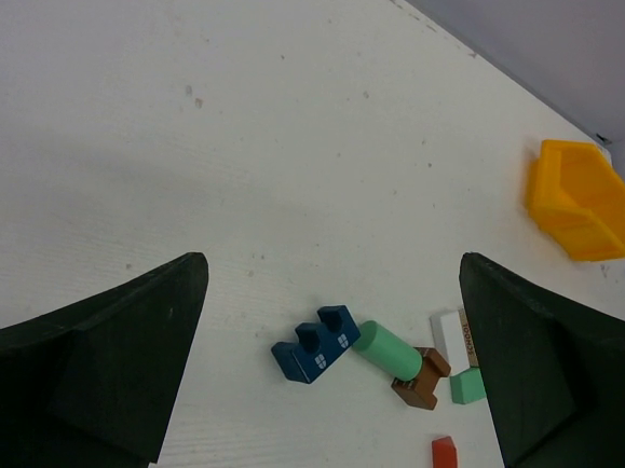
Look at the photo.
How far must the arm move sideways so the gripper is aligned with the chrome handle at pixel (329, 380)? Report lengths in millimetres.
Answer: not in frame
